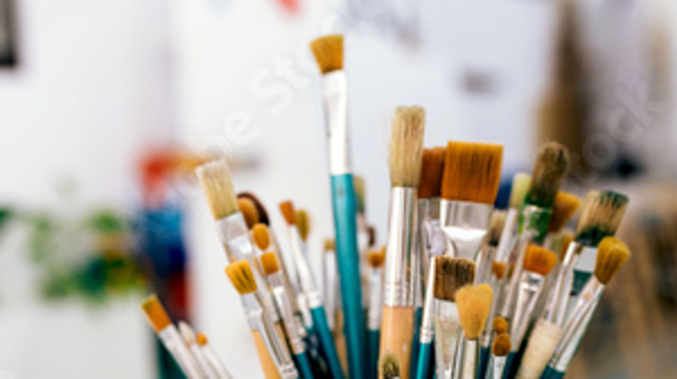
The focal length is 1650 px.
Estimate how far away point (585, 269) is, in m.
0.76
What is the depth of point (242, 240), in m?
0.74
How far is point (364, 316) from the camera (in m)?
0.80
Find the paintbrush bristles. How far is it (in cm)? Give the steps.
Pixel: (407, 147)
Edge pixels: (405, 188), (409, 107)
Apparent span = sqrt((409 - 405)^2 + (188 - 107)^2) = 81 px
Real span ≈ 3.5 cm
Depth = focal length * real span / apparent span = 1650 * 3.5 / 81 = 71.3 cm
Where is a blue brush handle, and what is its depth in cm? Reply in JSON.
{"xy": [350, 289], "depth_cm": 77.9}
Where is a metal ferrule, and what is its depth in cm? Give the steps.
Pixel: (400, 249)
Edge pixels: (398, 305), (405, 190)
Apparent span = sqrt((405 - 398)^2 + (305 - 190)^2) = 115 px
Real span ≈ 5.1 cm
Depth = focal length * real span / apparent span = 1650 * 5.1 / 115 = 73.2 cm
